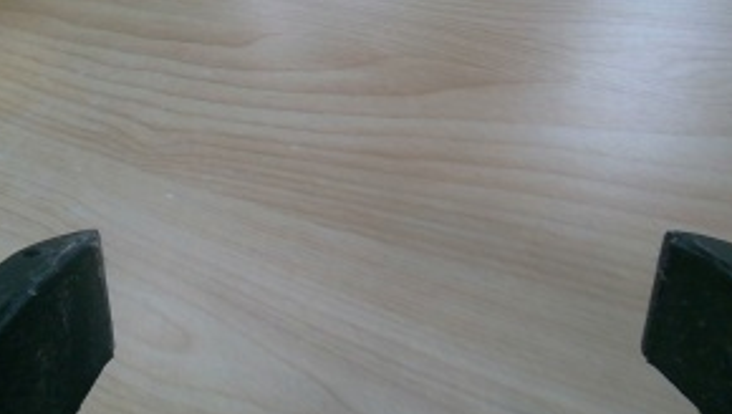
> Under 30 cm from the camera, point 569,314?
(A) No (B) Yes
B
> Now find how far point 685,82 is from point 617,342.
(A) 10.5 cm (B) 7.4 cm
A
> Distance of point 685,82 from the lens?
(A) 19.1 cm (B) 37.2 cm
A
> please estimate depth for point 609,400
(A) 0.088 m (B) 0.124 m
B
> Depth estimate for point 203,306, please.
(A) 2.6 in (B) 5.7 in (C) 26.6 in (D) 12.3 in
B
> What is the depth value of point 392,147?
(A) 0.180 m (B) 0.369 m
A
